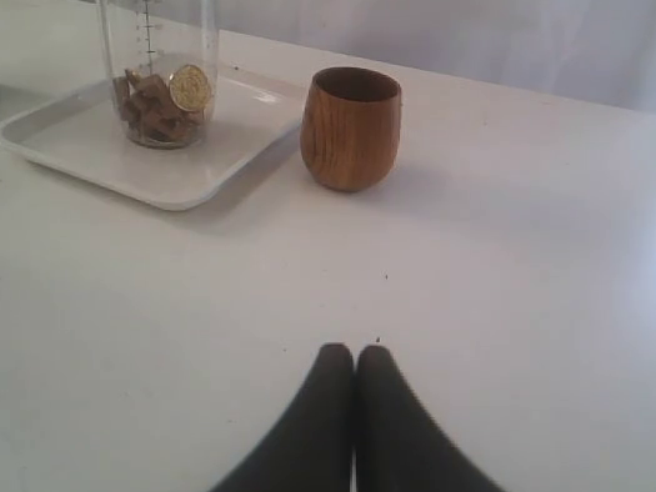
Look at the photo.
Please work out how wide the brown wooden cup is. Close to 0.071 meters.
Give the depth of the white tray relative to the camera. Close to 0.494 meters.
